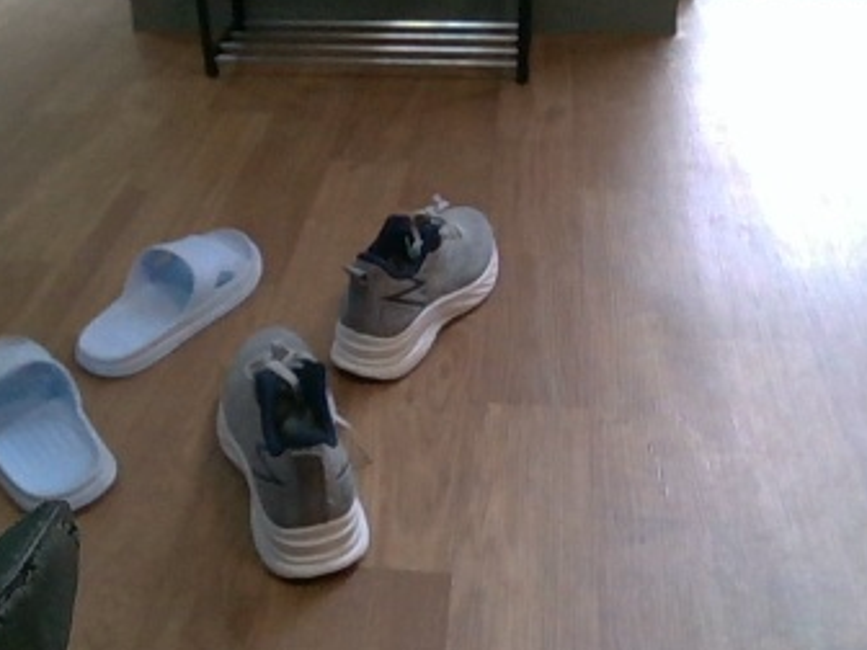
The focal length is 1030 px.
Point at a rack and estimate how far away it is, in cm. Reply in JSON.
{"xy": [499, 39], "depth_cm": 172.9}
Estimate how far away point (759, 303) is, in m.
1.03
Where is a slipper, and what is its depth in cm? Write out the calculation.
Pixel: (189, 282)
Endpoints: (77, 356), (249, 237)
Size in pixels = √((249 − 77)² + (356 − 237)²) = 209 px
True size ≈ 21.3 cm
Distance from the camera = focal length × true size / size in pixels = 1030 × 21.3 / 209 = 105.0 cm
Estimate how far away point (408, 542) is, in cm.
77.2
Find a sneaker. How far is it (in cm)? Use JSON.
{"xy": [274, 424], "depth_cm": 73.5}
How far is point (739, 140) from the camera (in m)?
1.36
